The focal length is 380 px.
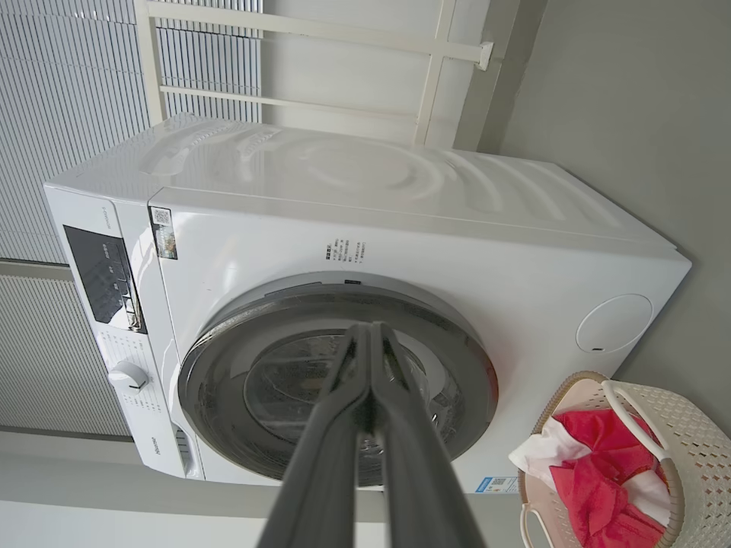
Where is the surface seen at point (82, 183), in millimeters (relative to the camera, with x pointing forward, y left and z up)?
(452, 346, 111)

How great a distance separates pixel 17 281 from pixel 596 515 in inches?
72.81

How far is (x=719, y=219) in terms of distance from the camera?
499 millimetres

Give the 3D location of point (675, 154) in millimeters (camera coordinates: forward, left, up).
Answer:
(584, -473, 183)

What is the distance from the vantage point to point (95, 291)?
0.489 m

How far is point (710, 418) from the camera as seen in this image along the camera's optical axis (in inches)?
18.33

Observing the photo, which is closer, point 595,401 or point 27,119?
point 595,401

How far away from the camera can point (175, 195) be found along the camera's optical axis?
1.514 feet

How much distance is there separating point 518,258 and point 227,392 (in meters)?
0.460

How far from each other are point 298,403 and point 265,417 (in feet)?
0.203

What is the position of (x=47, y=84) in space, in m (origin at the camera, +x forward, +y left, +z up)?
(1.067, 0.918, 0.548)

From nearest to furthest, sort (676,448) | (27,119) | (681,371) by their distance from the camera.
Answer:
(676,448)
(681,371)
(27,119)

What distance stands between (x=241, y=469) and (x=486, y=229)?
599mm

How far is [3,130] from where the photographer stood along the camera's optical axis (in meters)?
1.115

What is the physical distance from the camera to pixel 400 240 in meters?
0.470

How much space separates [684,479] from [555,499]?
27.2 centimetres

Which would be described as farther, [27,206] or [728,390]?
[27,206]

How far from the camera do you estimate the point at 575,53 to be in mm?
882

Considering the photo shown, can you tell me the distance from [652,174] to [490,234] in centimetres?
35.5

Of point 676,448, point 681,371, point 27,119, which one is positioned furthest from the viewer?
point 27,119

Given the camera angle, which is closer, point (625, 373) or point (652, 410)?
point (652, 410)

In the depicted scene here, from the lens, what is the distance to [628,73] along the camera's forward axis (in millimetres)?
704

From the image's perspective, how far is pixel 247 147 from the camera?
0.644m
